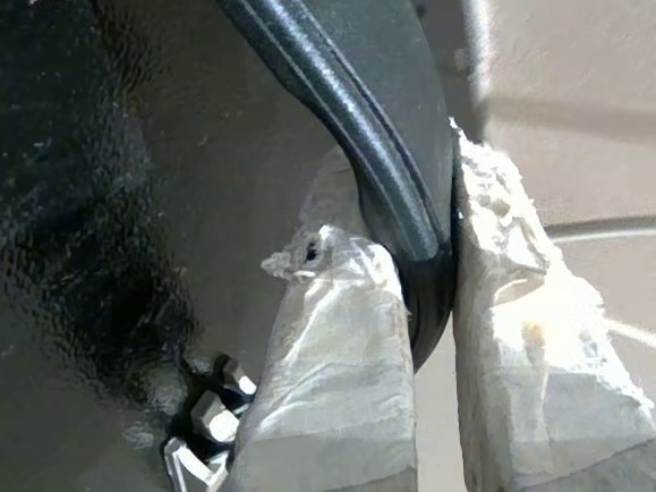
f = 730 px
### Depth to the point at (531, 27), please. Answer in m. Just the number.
0.311

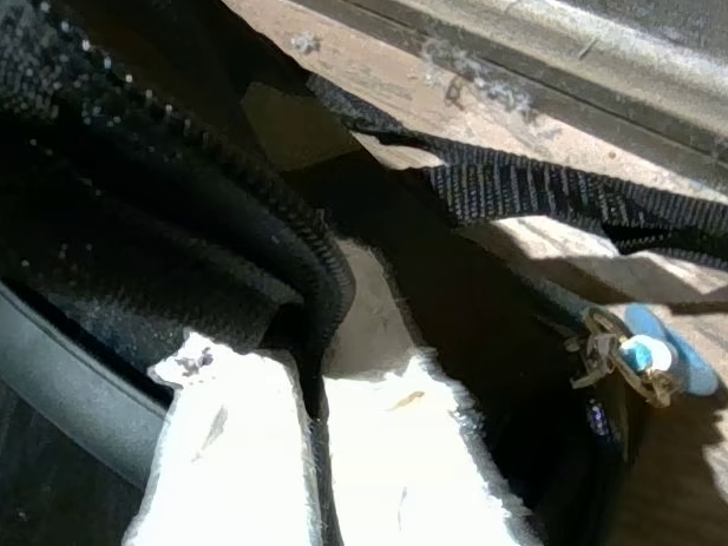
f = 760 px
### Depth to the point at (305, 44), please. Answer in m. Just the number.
0.430

